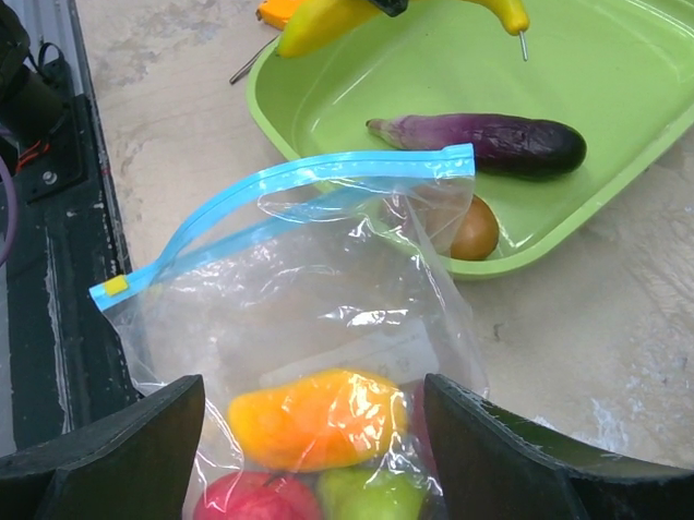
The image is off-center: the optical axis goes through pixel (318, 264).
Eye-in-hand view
Q: Could you work out the 3D offset from the gripper's fingertips to the green pear? Three numbers please, in centimetres, along the camera axes: x right, y down, z forward.
A: (2.8, 9.5, 12.4)
Q: Tell me where the purple eggplant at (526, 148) is, measured from the fingertips: x, y, z in centimetres, camera axes x right, y down, z forward.
A: (15.3, -11.9, 19.4)
Q: Find the red apple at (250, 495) in the camera frame (x right, y down, z forward) and report its coordinates in centimetres.
A: (-3.8, 12.9, 26.2)
